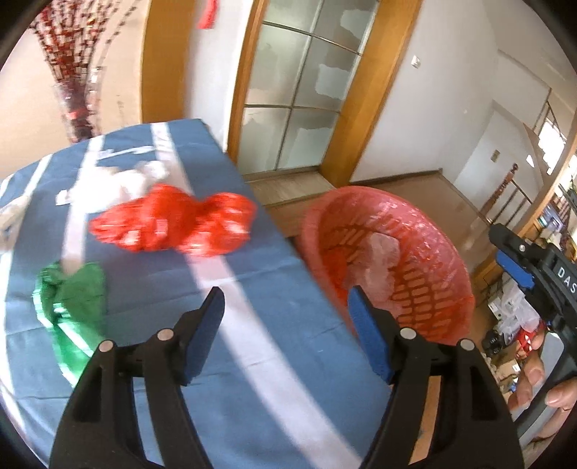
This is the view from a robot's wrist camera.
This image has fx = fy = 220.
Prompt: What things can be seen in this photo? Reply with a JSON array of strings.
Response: ["table with a striped covering", "red crumpled bag", "green crumpled bag", "white crumpled bag", "red bin", "vase with branches", "door with glass panels", "black gripper fingers", "hand"]

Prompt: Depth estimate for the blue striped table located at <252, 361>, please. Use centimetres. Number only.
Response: 13.2

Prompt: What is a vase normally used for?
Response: Holding flowers or branches

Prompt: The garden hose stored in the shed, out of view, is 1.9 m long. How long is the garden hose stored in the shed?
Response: The garden hose is 1.9 m long.

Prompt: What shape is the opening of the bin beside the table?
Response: The opening of the bin is round.

